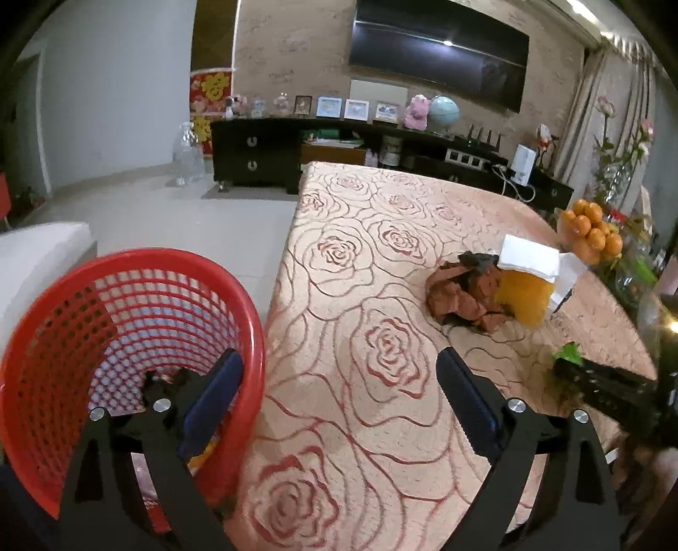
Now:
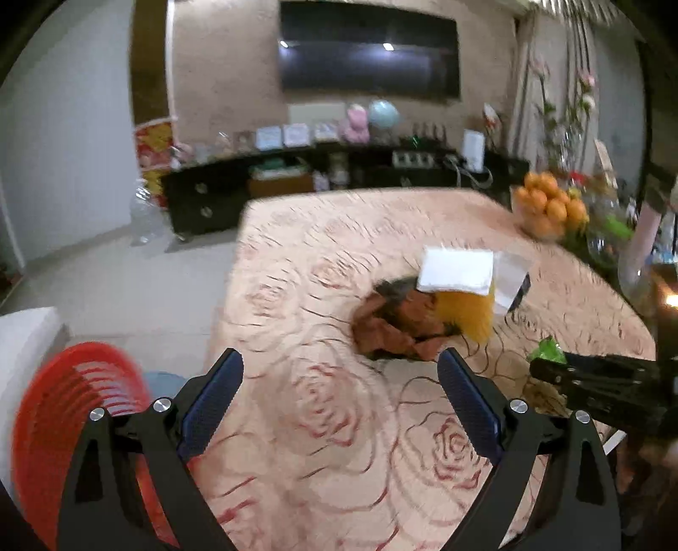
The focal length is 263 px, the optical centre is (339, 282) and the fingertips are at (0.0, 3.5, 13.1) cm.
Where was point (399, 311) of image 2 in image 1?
[476, 282]
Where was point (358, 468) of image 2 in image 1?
[426, 421]
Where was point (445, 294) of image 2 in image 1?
[516, 276]
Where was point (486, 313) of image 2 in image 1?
[544, 302]
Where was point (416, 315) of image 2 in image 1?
[488, 289]
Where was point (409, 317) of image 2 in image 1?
[482, 290]
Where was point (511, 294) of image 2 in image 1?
[562, 293]
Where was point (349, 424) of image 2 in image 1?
[419, 378]
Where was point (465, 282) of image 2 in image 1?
[538, 268]
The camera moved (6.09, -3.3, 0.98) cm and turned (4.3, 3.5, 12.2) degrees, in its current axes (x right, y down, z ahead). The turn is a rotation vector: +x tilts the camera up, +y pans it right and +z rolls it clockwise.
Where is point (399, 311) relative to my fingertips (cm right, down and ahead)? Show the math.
Match in image 1: (476, 282)
Lens distortion: too large to triangulate
Estimated depth ≈ 21.3 cm
Right of the camera = (x − centre x) × depth ÷ focal length = (399 − 339) × 21.3 ÷ 263 = 4.9 cm
Down from the camera = (y − centre y) × depth ÷ focal length = (311 − 282) × 21.3 ÷ 263 = 2.3 cm
Offset = (right, down, depth) − fingertips = (4.9, 2.3, 21.3) − (0.0, 3.5, 13.1) = (4.9, -1.2, 8.2) cm
Would the fingertips close on that exact spot? no
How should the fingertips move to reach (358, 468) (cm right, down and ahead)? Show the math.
Match in image 1: (426, 421)
Lens distortion: too large to triangulate
Estimated depth ≈ 15.3 cm
Right of the camera ≈ 1.4 cm
Down from the camera ≈ 13.3 cm
Offset = (right, down, depth) − fingertips = (1.4, 13.3, 15.3) − (0.0, 3.5, 13.1) = (1.4, 9.8, 2.2) cm
Would the fingertips close on that exact spot? no
